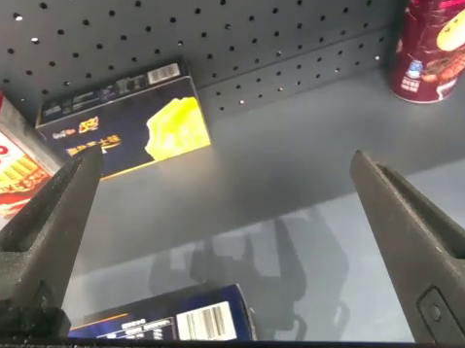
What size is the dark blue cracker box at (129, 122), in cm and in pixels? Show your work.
Actual size ≈ 16.0 cm
Opposite edges: (51, 148), (198, 100)
Size in the image = √((198 - 51)² + (148 - 100)²) = 155 px
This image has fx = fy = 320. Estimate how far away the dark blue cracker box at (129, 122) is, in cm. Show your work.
Depth = focal length · actual size / size in the image = 320 · 16.0 / 155 = 33.0 cm
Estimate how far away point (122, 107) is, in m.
0.315
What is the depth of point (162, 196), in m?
0.358
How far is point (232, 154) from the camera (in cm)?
37.3
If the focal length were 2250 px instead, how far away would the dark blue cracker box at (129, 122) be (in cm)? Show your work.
Depth = focal length · actual size / size in the image = 2250 · 16.0 / 155 = 232.3 cm
